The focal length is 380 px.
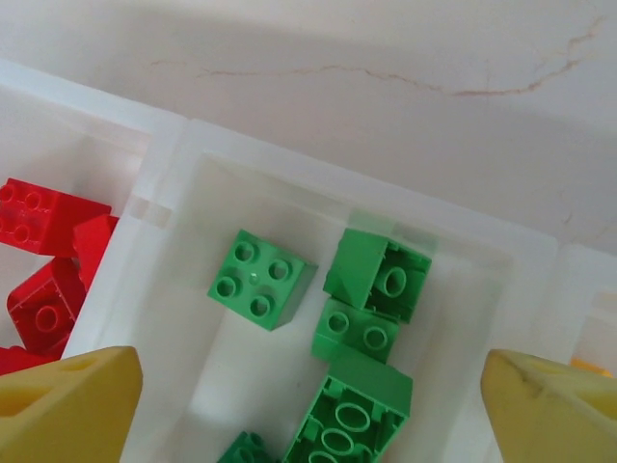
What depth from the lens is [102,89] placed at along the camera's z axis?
0.753 ft

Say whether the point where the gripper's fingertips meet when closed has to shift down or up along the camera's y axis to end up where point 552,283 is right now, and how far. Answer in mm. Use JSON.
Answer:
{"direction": "up", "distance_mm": 19}

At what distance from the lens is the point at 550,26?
18.7 cm

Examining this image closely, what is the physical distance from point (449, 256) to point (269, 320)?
8.0cm

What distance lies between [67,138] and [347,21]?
17.0 centimetres

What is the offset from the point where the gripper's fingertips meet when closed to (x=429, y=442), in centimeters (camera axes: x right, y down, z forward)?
(3.8, 3.5, 2.8)

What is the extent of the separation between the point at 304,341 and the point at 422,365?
5.7 cm

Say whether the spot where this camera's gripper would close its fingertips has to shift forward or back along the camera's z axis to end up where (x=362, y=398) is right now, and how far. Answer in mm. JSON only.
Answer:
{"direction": "forward", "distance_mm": 47}

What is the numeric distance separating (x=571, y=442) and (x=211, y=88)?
0.216 meters

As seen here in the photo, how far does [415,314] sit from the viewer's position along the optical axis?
18.0 cm

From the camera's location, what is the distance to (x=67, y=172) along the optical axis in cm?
21.8

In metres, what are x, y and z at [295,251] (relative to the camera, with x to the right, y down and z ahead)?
(-0.006, 0.010, 0.193)

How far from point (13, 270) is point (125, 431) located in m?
0.171

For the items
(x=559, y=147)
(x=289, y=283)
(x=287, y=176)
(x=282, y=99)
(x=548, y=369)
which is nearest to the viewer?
(x=548, y=369)

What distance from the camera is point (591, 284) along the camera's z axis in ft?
0.335

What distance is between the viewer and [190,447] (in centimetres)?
19.0

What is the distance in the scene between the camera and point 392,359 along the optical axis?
179 mm

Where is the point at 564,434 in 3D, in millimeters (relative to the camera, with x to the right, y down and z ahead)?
(45, 36, 66)

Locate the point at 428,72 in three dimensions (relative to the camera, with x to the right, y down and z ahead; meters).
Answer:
(0.063, -0.082, 0.195)

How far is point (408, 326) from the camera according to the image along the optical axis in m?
0.180

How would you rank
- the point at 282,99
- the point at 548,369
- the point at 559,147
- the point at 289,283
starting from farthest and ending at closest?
the point at 282,99 → the point at 559,147 → the point at 289,283 → the point at 548,369

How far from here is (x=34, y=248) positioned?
178mm

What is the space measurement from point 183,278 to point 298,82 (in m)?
0.126

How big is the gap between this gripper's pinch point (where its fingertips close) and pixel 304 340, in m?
0.096

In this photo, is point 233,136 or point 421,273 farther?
point 421,273

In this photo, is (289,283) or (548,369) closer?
(548,369)

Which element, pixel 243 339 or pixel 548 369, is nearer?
pixel 548 369
